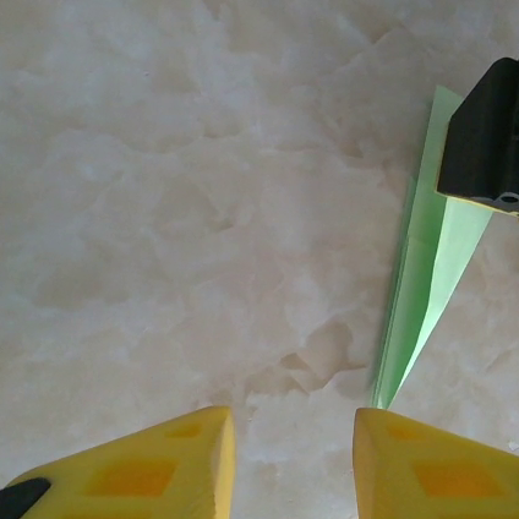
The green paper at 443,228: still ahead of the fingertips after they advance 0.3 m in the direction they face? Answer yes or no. No.
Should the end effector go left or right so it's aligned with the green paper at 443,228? Right.
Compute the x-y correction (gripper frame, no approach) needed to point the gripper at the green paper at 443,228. 0.085 m to the right / 0.035 m down.
